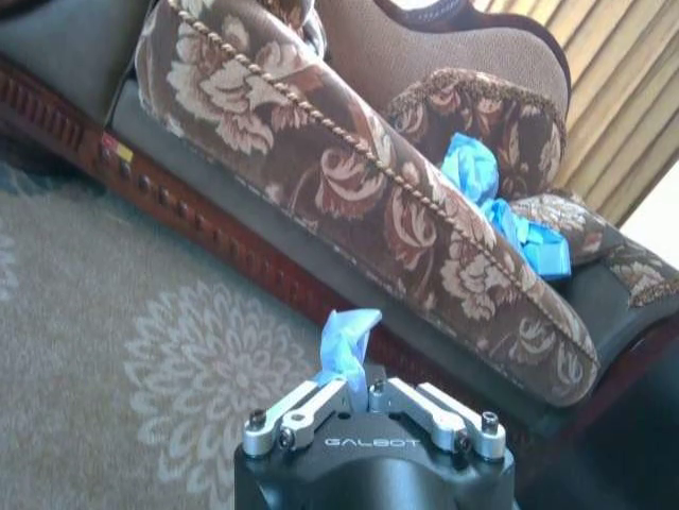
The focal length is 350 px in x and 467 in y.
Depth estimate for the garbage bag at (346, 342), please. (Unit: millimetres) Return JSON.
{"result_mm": 181}

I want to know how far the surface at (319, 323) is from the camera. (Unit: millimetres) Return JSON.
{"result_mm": 870}

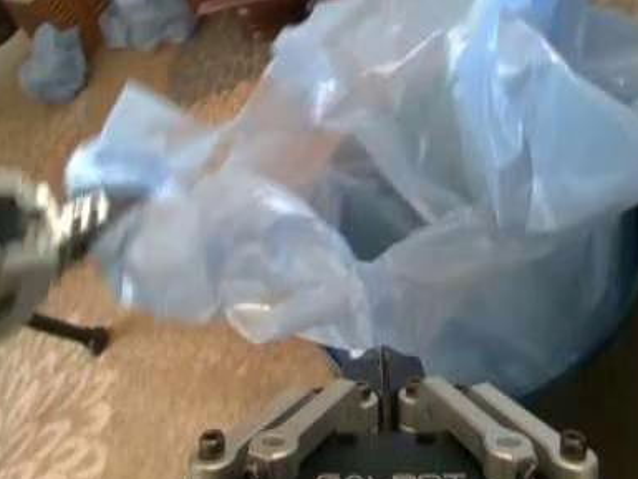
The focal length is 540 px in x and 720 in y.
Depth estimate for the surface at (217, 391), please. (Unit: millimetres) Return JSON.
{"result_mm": 678}

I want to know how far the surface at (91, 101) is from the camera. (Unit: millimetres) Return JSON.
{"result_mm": 1286}

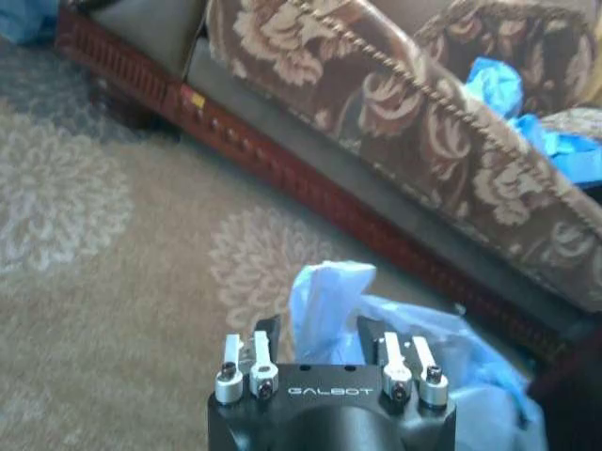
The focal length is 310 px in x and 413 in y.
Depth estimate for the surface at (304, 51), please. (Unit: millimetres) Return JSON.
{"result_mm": 625}

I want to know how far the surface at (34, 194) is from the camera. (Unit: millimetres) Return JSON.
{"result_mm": 530}

